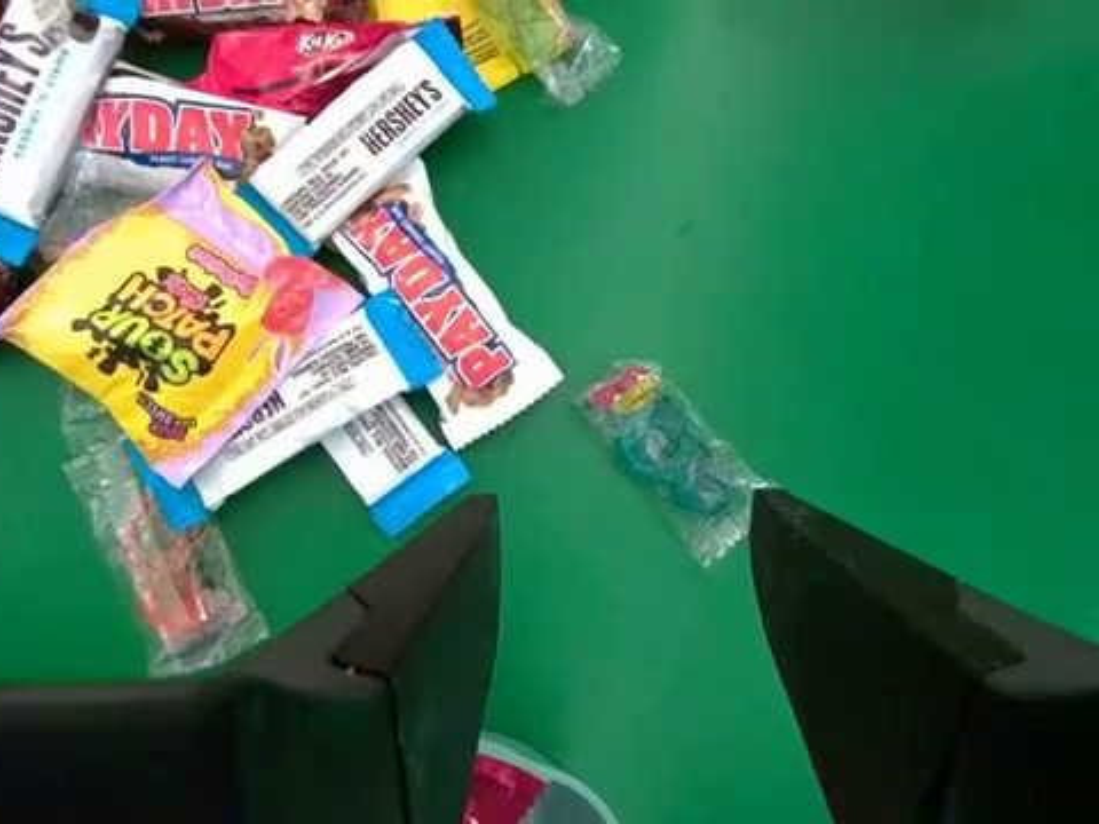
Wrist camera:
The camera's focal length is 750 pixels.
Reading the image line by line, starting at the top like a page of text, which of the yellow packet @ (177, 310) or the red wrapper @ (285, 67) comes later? the yellow packet
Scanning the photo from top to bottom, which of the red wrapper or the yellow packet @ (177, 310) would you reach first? the red wrapper
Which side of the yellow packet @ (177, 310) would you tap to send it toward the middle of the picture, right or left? left
